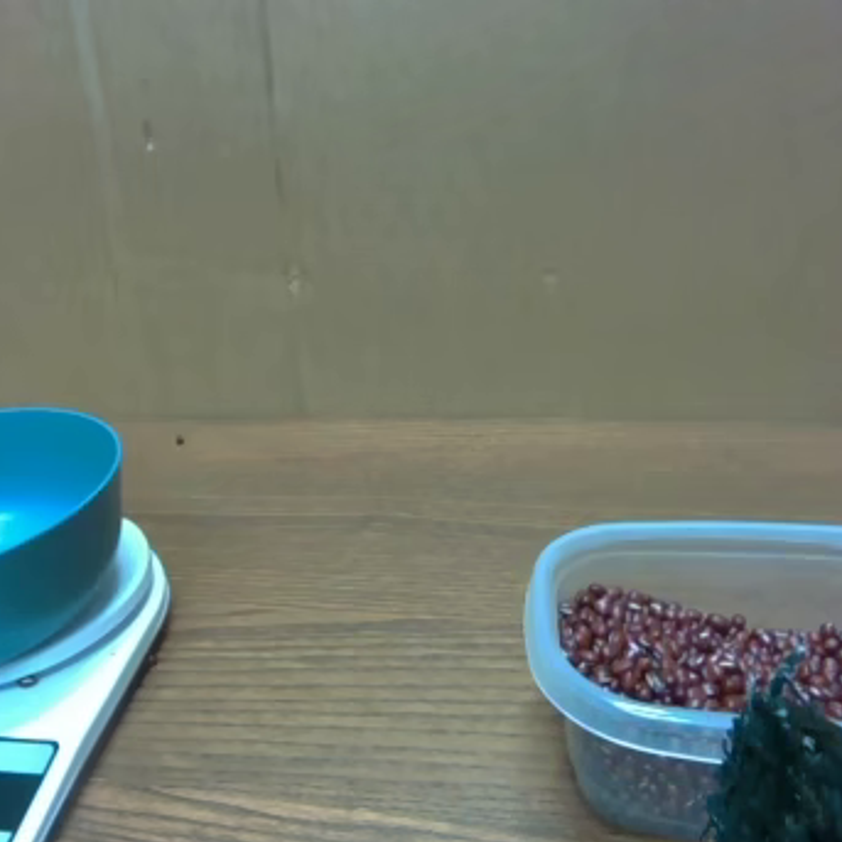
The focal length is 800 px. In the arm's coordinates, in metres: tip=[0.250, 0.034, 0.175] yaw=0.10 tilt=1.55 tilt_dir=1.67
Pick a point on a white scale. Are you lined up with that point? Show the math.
White scale: pixel (40, 708)
Spot straight below the gripper: below the picture
Error right in the picture ≈ -0.144 m
Error up in the picture ≈ 0.184 m
Picture right, in the arm's axes = (cos(yaw), sin(yaw)) = (cos(0.10), sin(0.10)) = (0.995, 0.100)
Picture up, in the arm's axes = (-sin(yaw), cos(yaw)) = (-0.100, 0.995)
Move = error right × picture right + error up × picture up = -0.144 × (0.995, 0.100) + 0.184 × (-0.100, 0.995) = (-0.162, 0.169) m
New position = tip + move = (0.250, 0.034) + (-0.162, 0.169) = (0.088, 0.203) m
Distance to move = √((-0.162)² + 0.169²) = 0.234 m
Lined up (within 0.02 m)? 0.234 ≥ 0.02, so no
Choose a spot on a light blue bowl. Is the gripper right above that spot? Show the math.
Light blue bowl: pixel (1, 479)
Spot straight below the gripper: below the picture
Error right in the picture ≈ -0.200 m
Error up in the picture ≈ 0.311 m
Picture right, in the arm's axes = (cos(yaw), sin(yaw)) = (cos(0.10), sin(0.10)) = (0.995, 0.100)
Picture up, in the arm's axes = (-sin(yaw), cos(yaw)) = (-0.100, 0.995)
Move = error right × picture right + error up × picture up = -0.200 × (0.995, 0.100) + 0.311 × (-0.100, 0.995) = (-0.230, 0.289) m
New position = tip + move = (0.250, 0.034) + (-0.230, 0.289) = (0.020, 0.323) m
Distance to move = √((-0.230)² + 0.289²) = 0.369 m
Lined up (within 0.02 m)? 0.369 ≥ 0.02, so no
